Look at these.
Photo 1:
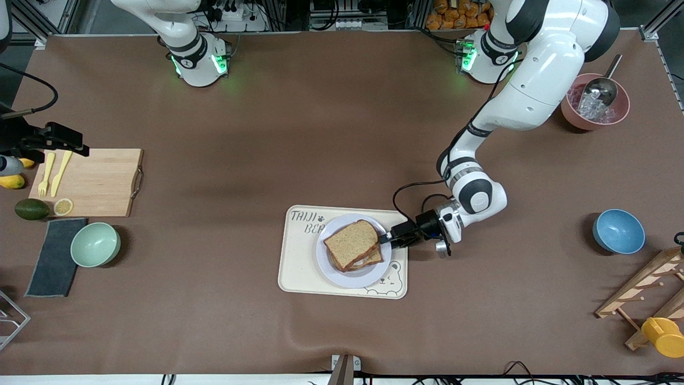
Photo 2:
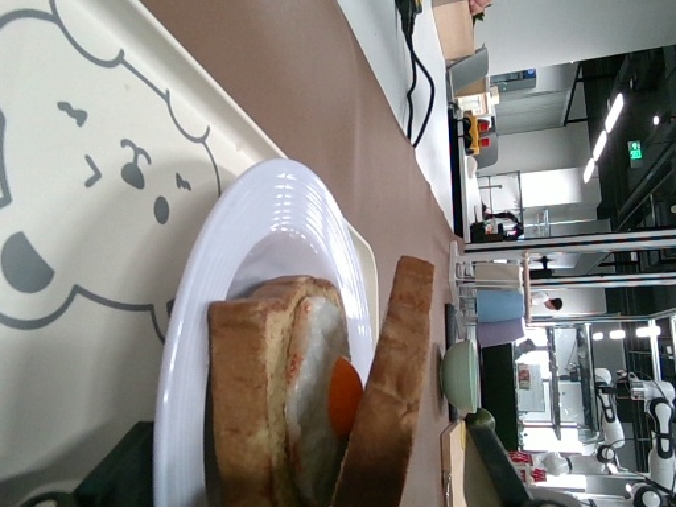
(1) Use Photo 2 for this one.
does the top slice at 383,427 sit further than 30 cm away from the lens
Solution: No.
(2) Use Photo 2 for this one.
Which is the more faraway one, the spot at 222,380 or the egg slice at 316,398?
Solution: The egg slice at 316,398 lies farther out.
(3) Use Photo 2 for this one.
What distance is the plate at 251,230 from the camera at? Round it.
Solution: About 18 cm.
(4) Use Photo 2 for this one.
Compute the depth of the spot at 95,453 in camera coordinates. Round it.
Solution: Roughly 16 cm.
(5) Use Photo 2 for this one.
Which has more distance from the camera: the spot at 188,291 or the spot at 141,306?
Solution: That's the spot at 141,306.
